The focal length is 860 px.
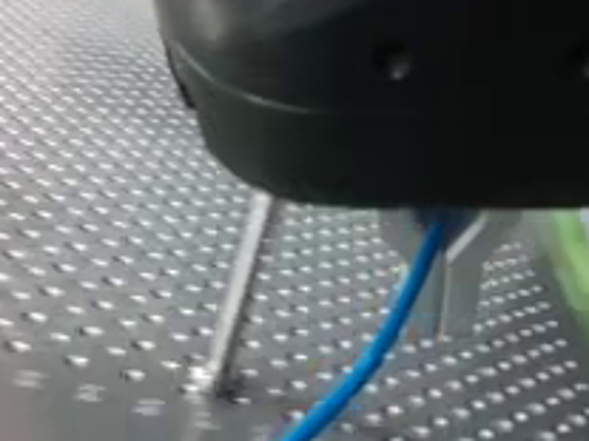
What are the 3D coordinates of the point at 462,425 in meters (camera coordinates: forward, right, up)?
(0.344, 0.068, -0.083)

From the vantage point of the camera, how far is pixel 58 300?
343mm

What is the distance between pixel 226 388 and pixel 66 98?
27.9cm

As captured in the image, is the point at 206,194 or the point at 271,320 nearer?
the point at 271,320

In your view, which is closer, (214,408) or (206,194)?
(214,408)

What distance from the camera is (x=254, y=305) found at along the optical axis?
382mm

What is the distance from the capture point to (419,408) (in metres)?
0.346

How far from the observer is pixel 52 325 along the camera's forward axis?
1.073ft

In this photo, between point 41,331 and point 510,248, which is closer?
point 41,331

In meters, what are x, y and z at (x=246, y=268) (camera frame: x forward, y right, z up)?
(0.302, -0.017, -0.017)

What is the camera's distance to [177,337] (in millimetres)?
345

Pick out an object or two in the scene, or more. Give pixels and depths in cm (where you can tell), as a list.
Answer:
- thin metal post (237, 280): 30.4 cm
- blue cable (331, 396)

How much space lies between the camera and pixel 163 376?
1.040 ft

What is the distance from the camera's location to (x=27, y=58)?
0.580 m

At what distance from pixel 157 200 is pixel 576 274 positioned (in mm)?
265

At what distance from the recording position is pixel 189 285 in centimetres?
38.1

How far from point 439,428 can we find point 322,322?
0.076 meters

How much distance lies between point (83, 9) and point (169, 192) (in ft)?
1.049
